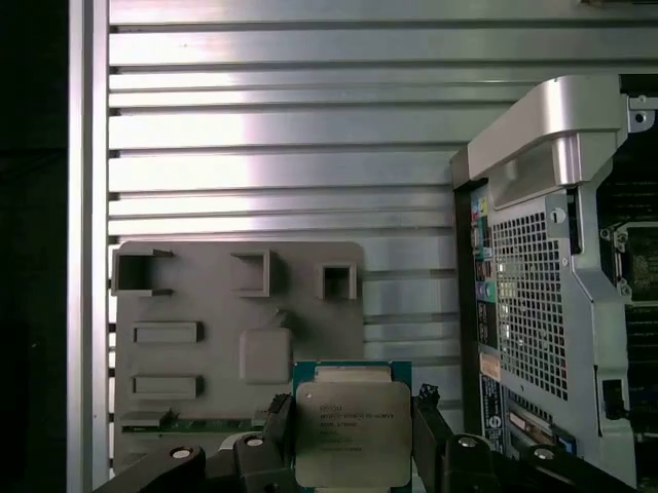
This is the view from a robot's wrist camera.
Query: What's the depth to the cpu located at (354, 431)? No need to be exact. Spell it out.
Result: fifteen centimetres
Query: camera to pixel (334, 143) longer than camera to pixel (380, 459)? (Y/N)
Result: Y
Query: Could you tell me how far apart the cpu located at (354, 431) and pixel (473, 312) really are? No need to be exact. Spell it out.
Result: twenty-four centimetres
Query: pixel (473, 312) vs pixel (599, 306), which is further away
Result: pixel (473, 312)
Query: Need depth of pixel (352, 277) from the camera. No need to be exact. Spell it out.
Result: thirty-three centimetres
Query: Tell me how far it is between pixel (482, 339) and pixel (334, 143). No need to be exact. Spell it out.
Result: twenty-two centimetres
